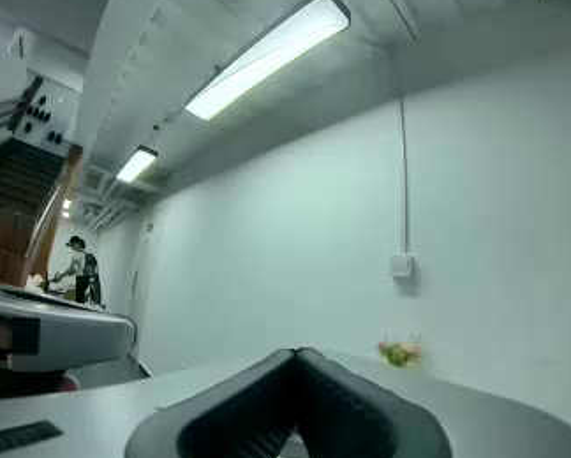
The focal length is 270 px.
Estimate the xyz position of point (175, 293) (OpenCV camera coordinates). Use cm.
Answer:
(-106.2, 62.1, 246.4)

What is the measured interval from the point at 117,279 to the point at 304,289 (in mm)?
4127

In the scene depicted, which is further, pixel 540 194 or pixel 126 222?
pixel 126 222

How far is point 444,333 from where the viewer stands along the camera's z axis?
831 millimetres

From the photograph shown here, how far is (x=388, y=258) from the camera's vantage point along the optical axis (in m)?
1.064

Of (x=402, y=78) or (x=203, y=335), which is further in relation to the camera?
(x=203, y=335)

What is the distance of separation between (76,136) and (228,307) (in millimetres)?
2420

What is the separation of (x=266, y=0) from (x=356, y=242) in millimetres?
1328

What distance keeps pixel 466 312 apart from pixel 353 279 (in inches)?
19.26

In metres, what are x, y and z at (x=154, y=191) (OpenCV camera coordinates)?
(-1.865, -0.532, 3.593)

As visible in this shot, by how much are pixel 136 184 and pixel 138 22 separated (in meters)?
2.584

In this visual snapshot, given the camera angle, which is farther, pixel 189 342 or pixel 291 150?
pixel 189 342

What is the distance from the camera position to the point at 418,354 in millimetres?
807

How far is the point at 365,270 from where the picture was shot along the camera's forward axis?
1.131 m

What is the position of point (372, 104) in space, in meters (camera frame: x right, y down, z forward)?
(0.464, -0.666, 1.316)

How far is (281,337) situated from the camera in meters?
1.379

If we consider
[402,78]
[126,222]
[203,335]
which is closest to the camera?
[402,78]

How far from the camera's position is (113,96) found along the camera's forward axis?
2.015 m

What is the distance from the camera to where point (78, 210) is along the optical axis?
4.085m

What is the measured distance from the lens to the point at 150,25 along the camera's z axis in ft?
4.365

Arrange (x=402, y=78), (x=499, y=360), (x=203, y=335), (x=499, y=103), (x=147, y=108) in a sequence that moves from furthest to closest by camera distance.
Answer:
1. (x=147, y=108)
2. (x=203, y=335)
3. (x=402, y=78)
4. (x=499, y=103)
5. (x=499, y=360)

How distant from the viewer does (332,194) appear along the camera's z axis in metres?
1.371

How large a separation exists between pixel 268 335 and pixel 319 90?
62.11 inches
